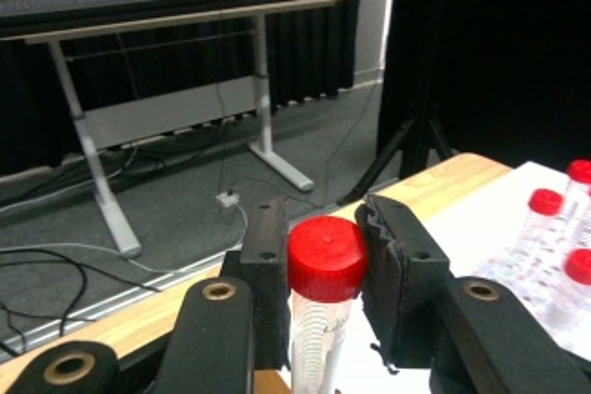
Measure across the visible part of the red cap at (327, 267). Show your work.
Actual size ≈ 1.9 cm
Edges: (327, 216), (327, 302)
Size in pixels = 302 - 216 = 86 px
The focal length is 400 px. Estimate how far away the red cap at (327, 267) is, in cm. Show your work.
Distance = focal length · actual size / size in pixels = 400 · 1.9 / 86 = 8.8 cm
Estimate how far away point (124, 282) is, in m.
1.270
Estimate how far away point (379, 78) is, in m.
2.810
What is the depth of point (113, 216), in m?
1.494
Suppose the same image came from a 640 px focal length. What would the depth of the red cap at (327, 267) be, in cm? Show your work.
Distance = focal length · actual size / size in pixels = 640 · 1.9 / 86 = 14.1 cm
